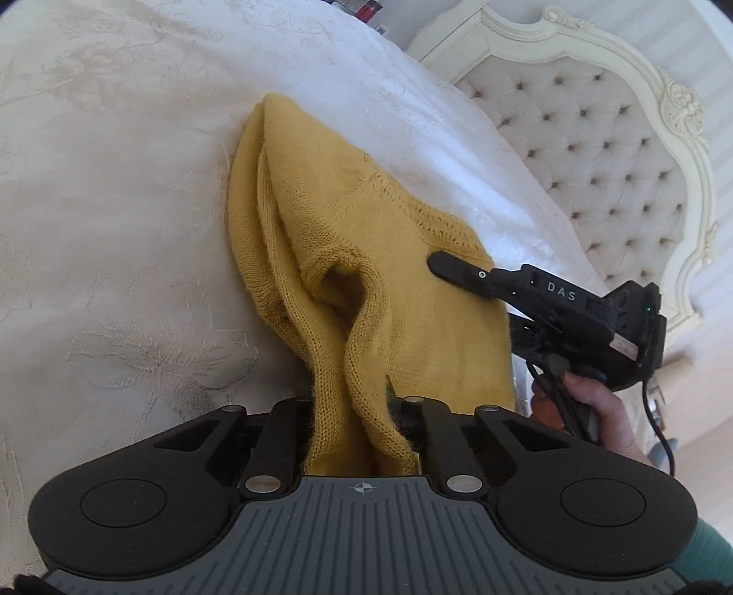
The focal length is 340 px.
camera to the tufted headboard at (595, 151) distance pls
101.2 cm
what depth is the white floral bedspread at (114, 219) at
10.6 cm
Compute the depth difference, the point at (233, 29) minus the point at (175, 509).
17.9 cm
Which one is more in the foreground, the point at (355, 44) or the point at (94, 283)?
The point at (94, 283)
